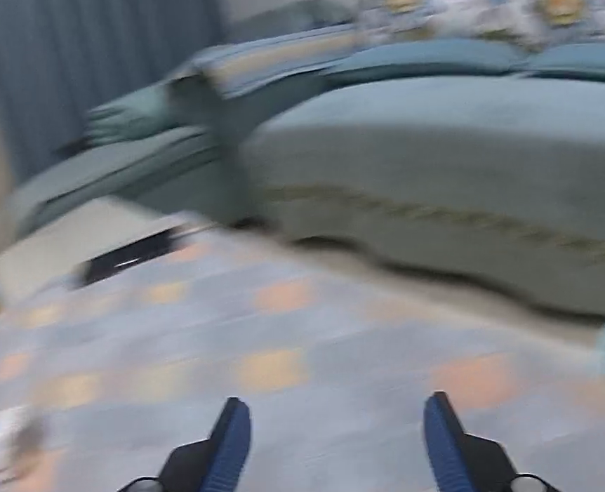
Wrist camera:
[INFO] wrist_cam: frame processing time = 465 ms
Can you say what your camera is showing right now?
A blurry view of a living room, with a checked cloth in front of my gripper and a covered sofa behind it.
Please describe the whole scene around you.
My two gripper fingers are at the bottom of the view, over a surface with a pattern of pale squares. A flat black object lies towards the left, and beyond it are a sofa and another seat with fabric covers. A curtain hangs in the upper left, and the picture is blurred.
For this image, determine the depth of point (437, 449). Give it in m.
0.094
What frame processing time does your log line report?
465 ms
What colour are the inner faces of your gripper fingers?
Blue
